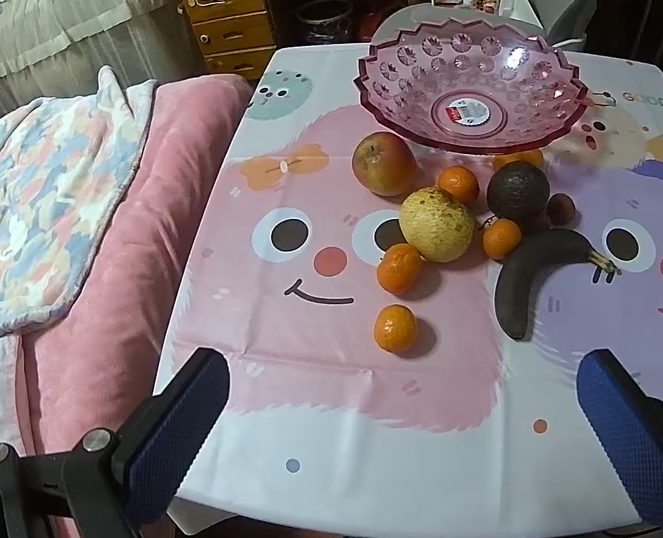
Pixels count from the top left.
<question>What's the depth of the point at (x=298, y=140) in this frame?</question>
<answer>515 millimetres</answer>
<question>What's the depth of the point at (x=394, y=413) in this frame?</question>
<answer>339 millimetres</answer>
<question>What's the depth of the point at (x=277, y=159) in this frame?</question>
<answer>506 millimetres</answer>
